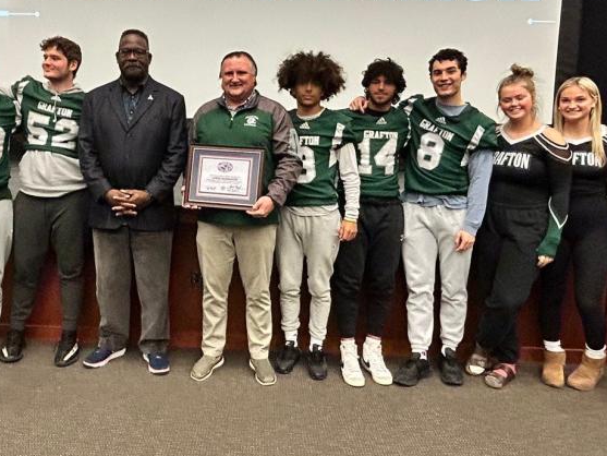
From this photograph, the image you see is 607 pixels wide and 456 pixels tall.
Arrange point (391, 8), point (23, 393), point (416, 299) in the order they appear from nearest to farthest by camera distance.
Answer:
point (23, 393)
point (416, 299)
point (391, 8)

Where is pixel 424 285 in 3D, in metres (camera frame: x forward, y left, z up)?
(3.12, -0.55, -0.26)

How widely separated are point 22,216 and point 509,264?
2.30 meters

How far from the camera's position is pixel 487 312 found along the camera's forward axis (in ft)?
10.4

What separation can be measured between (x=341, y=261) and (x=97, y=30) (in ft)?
7.98

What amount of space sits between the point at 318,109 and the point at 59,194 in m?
1.30

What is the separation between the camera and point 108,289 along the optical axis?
9.86 ft

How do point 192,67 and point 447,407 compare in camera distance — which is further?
point 192,67

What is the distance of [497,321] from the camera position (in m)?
3.15

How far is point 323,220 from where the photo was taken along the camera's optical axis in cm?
295

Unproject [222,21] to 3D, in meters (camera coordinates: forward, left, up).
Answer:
(4.17, 0.56, 1.41)

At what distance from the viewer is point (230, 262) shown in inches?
118

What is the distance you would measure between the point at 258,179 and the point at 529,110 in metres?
1.23

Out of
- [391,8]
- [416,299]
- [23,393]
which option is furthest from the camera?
[391,8]

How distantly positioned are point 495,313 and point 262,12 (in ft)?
7.89

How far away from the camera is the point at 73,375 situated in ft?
9.44

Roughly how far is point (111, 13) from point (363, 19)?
5.58ft

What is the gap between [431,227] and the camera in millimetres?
3079

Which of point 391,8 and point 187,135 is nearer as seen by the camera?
point 187,135

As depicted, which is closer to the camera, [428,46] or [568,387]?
[568,387]

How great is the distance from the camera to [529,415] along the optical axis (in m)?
2.90

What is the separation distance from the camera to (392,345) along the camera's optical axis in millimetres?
3462

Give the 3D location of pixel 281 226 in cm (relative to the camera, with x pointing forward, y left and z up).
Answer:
(302, 12, 1)
